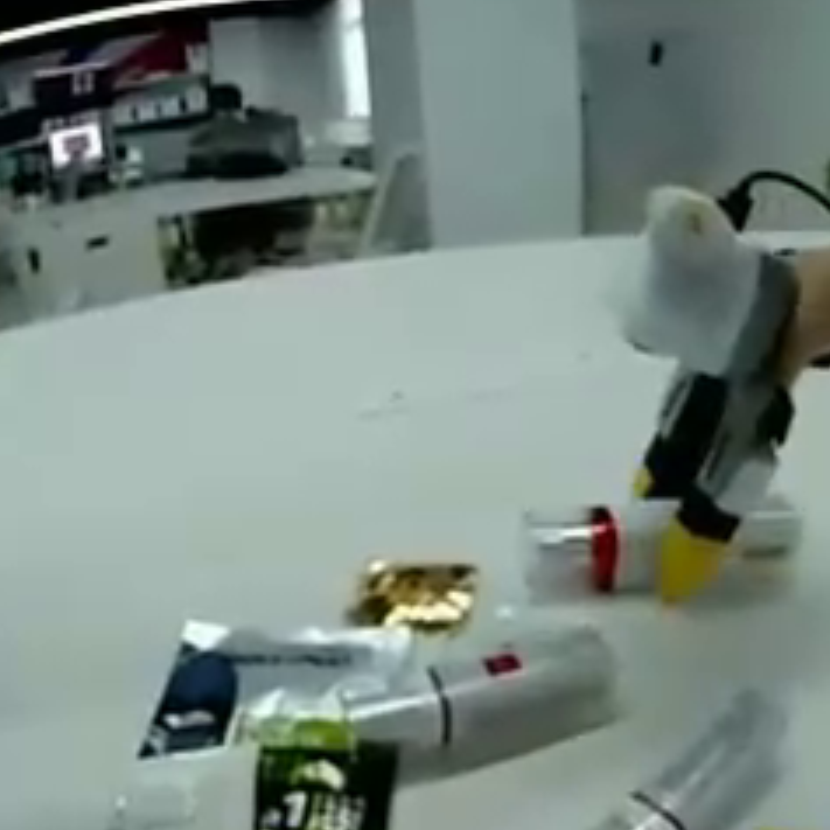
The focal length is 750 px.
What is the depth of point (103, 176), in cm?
436.9
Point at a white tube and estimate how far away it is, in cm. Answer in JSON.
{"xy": [187, 810], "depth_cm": 27.3}
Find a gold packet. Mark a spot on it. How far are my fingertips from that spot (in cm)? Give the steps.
Where the fingertips would meet: pixel (355, 797), depth ≈ 12.4 cm
Gold packet: pixel (404, 597), depth ≈ 40.6 cm
Forward = object depth − fingertip depth = 40.6 − 12.4 = 28.2 cm
Right of the fingertips ≈ 2.2 cm
Down from the fingertips ≈ -0.3 cm
Total distance = √(forward² + right² + down²) = √(28.2² + 2.2² + (-0.3)²) = 28.3 cm
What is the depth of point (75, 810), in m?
0.293
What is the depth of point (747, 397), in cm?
31.3
